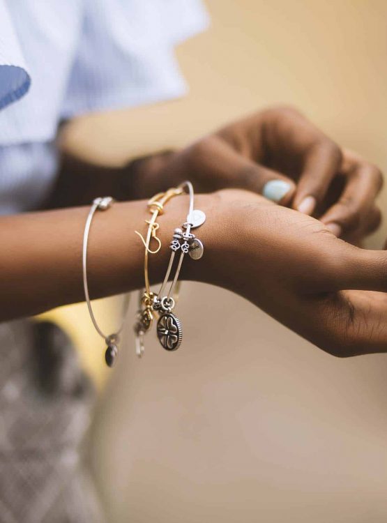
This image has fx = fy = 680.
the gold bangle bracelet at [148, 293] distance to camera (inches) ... 12.2
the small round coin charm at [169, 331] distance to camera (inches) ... 11.8
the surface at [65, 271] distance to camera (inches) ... 12.4
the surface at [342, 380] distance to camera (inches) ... 15.7
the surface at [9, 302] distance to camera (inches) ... 12.5
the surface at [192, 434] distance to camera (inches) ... 17.8
